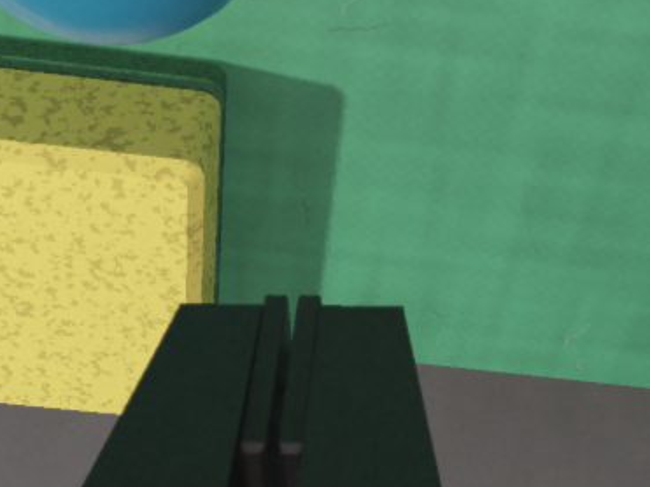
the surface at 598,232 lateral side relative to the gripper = Right
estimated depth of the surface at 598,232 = 7.4 inches
